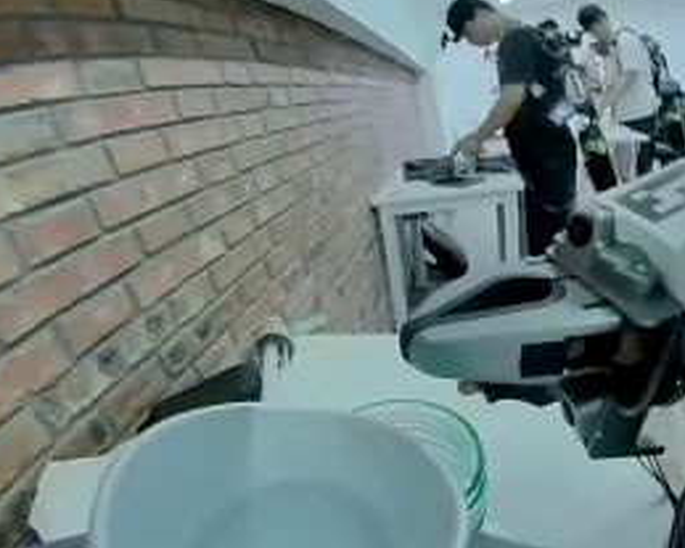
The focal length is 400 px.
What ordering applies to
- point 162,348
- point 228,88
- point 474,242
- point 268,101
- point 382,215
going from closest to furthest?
1. point 162,348
2. point 228,88
3. point 268,101
4. point 382,215
5. point 474,242

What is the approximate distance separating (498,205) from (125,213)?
4.884 ft

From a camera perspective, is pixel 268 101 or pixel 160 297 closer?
pixel 160 297

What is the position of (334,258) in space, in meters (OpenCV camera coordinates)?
(-0.024, -0.050, 1.265)

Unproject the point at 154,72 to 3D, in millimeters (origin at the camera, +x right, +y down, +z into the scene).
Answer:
(-285, -332, 571)

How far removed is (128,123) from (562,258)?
1.816 ft

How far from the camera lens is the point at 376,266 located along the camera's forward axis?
5.781ft

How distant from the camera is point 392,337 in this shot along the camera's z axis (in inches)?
26.97

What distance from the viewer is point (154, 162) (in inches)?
22.01

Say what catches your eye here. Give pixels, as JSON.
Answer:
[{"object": "green jar", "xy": [448, 438]}]

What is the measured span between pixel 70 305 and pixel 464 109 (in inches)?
171.79

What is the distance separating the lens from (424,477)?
0.10m

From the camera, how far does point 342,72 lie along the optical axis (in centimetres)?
158.7

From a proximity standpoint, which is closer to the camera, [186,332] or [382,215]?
[186,332]

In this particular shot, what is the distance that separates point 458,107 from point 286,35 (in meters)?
3.44

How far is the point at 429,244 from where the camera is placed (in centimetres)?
290.7

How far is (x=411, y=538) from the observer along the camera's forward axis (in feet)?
0.28

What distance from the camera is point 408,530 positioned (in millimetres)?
89
